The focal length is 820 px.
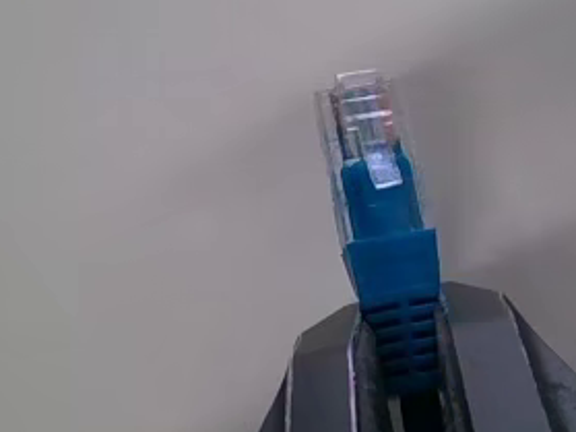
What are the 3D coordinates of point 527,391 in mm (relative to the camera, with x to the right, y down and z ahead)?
(21, 15, 70)

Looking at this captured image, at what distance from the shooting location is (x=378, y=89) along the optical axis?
0.340 feet

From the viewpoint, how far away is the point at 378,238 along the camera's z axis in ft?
0.297

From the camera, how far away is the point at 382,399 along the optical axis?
79 millimetres

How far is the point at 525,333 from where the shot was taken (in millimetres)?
79

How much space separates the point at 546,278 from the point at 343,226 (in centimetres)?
2.8

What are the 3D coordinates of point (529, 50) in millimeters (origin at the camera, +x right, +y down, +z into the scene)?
(34, -23, 115)

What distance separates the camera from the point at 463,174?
11.2 centimetres

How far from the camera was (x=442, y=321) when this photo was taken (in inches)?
3.33

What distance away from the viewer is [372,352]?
3.35 inches

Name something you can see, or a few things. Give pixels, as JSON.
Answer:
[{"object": "blue cable", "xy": [374, 199]}]

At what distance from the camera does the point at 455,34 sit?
119 mm
